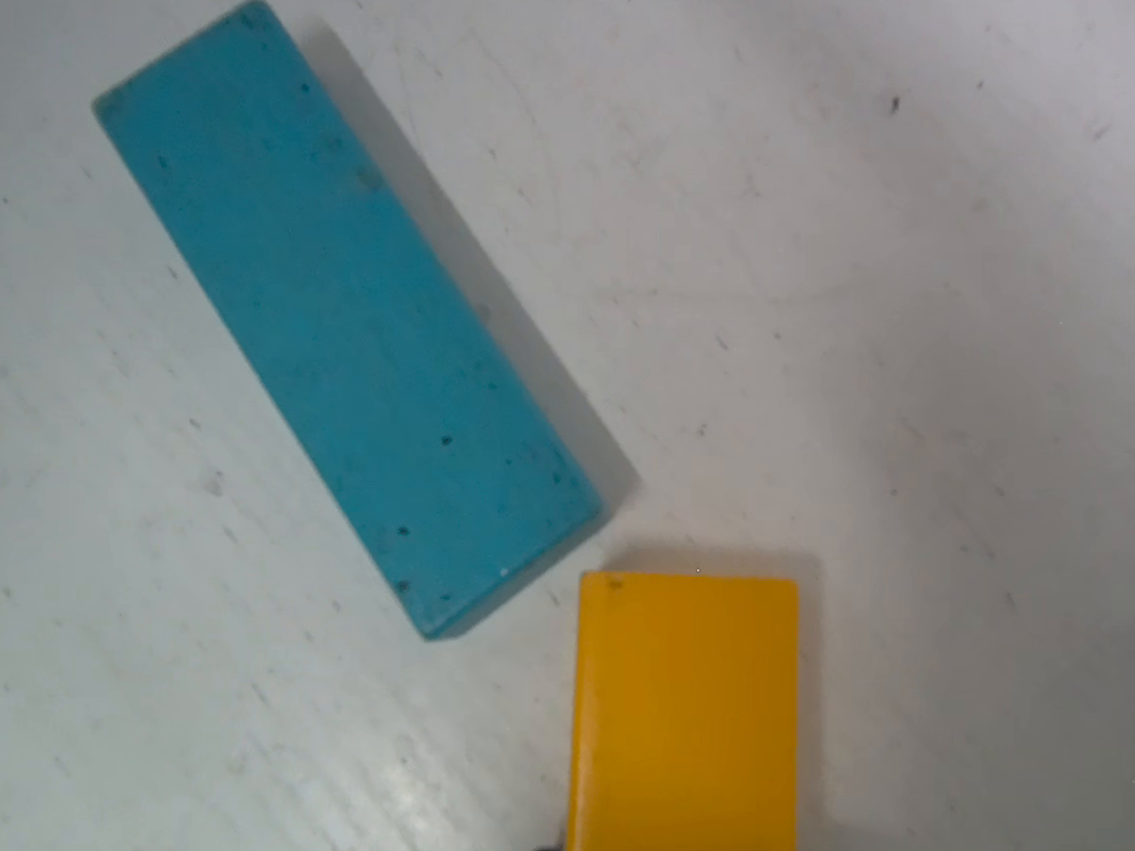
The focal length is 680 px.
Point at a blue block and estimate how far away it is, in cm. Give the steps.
Position in the image: (452, 476)
Edge pixels: (175, 49), (519, 580)
Size in pixels = √((519 − 175)² + (580 − 49)²) = 633 px
Actual size ≈ 8.6 cm
Distance from the camera = focal length × actual size / size in pixels = 680 × 8.6 / 633 = 9.2 cm
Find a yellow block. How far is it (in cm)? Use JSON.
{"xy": [689, 645], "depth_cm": 8.7}
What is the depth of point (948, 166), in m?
0.11
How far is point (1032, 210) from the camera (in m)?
0.11
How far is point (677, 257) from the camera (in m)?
0.11
